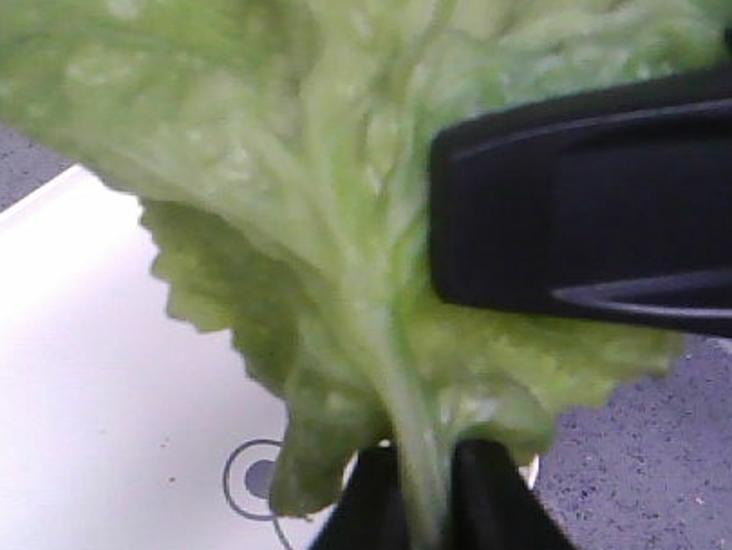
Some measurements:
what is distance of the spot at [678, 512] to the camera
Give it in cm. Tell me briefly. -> Along the camera's viewing axis, the spot at [678, 512] is 43 centimetres out.
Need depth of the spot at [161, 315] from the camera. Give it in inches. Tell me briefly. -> Measured from the camera, the spot at [161, 315] is 17 inches away.
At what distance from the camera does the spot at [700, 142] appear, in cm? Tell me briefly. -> From the lens, the spot at [700, 142] is about 10 centimetres away.
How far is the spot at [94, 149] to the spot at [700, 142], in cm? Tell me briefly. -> The spot at [94, 149] and the spot at [700, 142] sit about 8 centimetres from each other.
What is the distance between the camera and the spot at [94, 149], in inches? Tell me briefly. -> In camera coordinates, the spot at [94, 149] has a depth of 5 inches.
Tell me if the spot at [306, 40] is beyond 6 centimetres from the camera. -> Yes.
